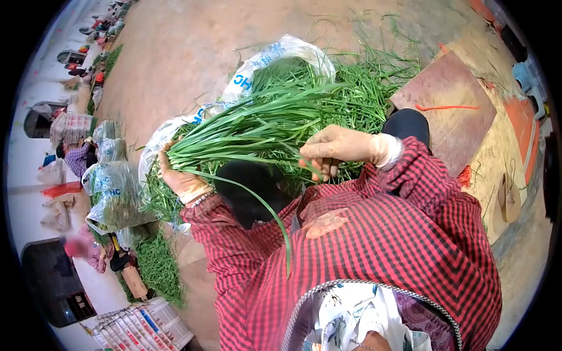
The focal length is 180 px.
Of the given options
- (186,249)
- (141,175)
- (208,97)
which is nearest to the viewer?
(141,175)

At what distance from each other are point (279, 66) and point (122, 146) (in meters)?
2.074

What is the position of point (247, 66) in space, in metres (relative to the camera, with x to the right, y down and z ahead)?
(-0.151, -0.467, 0.640)

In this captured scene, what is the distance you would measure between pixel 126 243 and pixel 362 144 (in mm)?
1983

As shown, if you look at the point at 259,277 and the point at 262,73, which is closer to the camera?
the point at 259,277

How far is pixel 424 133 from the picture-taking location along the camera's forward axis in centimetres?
29.2

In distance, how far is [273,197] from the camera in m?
0.915

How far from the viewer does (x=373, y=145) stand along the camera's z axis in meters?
0.242

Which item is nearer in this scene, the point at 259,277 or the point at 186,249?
the point at 259,277

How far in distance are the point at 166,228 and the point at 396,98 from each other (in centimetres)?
166.5

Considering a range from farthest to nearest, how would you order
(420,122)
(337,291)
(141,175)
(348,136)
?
(141,175) > (420,122) > (348,136) > (337,291)

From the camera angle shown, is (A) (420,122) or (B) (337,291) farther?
(A) (420,122)

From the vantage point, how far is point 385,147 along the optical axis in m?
0.236

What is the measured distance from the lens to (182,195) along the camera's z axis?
30.7 centimetres

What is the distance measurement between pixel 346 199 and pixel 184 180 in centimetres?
34.5

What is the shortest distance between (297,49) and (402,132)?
0.569 meters

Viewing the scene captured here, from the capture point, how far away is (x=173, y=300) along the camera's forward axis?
1.293 m

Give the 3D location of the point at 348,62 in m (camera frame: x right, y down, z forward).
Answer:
(0.327, -0.579, 0.724)

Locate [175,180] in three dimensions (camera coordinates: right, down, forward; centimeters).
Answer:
(-21.3, 0.5, 30.9)

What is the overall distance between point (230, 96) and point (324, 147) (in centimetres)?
59.0

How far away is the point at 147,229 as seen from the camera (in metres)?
1.369

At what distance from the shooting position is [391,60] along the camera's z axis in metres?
0.655

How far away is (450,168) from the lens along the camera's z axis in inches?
14.22
